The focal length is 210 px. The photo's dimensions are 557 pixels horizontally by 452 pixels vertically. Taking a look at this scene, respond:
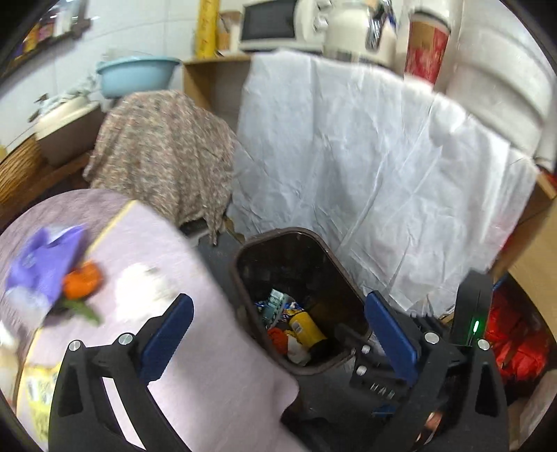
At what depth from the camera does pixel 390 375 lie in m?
0.132

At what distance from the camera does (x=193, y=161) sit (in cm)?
72.3

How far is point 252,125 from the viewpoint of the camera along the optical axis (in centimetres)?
55.2

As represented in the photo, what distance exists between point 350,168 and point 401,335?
38.0cm

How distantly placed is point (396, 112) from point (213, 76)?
1.044 metres

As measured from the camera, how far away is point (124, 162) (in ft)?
1.731

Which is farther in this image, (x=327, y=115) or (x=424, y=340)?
(x=327, y=115)

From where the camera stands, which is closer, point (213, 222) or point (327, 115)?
point (327, 115)

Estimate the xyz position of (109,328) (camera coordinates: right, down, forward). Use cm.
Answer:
(-17.0, 9.4, 14.7)

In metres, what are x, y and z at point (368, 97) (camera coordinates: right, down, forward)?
(0.167, -0.255, 0.318)

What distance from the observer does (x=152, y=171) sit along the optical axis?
24.59 inches

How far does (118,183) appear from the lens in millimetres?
546

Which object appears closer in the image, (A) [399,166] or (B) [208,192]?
(A) [399,166]

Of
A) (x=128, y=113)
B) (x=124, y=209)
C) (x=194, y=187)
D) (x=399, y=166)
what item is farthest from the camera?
(x=194, y=187)

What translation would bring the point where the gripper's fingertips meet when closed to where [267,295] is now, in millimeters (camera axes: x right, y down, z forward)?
(-36, 147, 482)

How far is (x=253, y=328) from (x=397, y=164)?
1.264 feet

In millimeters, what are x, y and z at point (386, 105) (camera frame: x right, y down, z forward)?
(193, -231, 301)

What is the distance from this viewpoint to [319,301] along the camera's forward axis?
53.7 cm

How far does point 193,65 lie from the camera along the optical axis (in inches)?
30.86

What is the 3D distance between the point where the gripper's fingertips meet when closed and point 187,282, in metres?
0.118

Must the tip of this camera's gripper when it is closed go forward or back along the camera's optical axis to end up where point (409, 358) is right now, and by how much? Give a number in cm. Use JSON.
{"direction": "back", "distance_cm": 7.2}

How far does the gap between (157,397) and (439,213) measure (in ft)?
1.469

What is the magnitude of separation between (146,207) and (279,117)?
380 millimetres

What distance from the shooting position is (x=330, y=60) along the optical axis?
0.345 metres

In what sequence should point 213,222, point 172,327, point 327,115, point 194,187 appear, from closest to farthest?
point 172,327 → point 327,115 → point 194,187 → point 213,222

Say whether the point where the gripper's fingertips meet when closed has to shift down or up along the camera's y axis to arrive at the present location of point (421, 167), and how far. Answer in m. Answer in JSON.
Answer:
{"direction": "up", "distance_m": 0.147}

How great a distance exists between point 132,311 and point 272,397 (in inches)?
6.11
